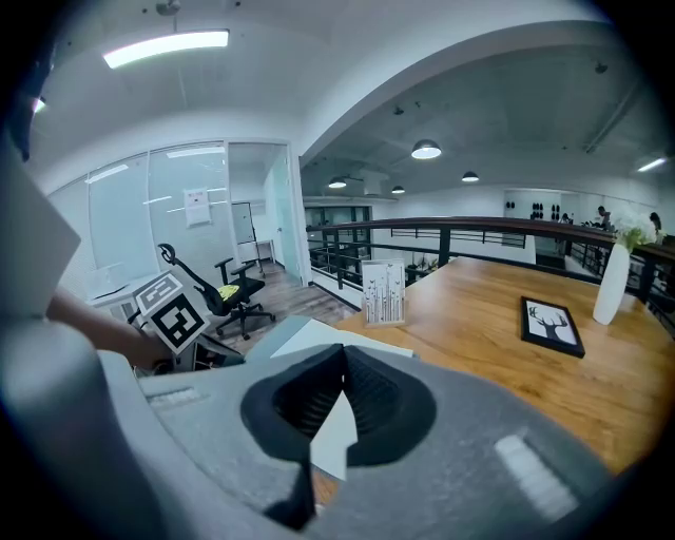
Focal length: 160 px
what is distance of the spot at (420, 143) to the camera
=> about 214.6 centimeters
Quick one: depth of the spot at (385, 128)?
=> about 308.1 centimeters
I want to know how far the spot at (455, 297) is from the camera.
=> about 39.9 centimeters
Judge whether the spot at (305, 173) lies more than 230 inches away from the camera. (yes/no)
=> no
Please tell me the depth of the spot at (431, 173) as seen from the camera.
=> about 485.7 centimeters
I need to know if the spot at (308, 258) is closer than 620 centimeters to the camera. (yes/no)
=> yes
